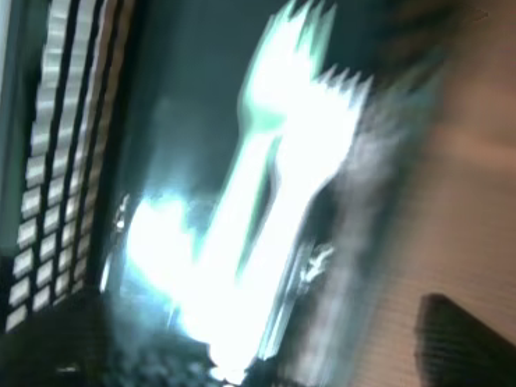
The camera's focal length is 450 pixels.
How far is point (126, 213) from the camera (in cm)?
24.3
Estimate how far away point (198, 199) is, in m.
0.239
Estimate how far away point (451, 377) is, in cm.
8.3
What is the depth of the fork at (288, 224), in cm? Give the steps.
Real size ≈ 17.1 cm
Edges: (240, 368), (338, 76)
Apparent size = √((338 − 240)² + (368 − 76)²) = 308 px
Depth = focal length × real size ÷ apparent size = 450 × 17.1 ÷ 308 = 25.0 cm
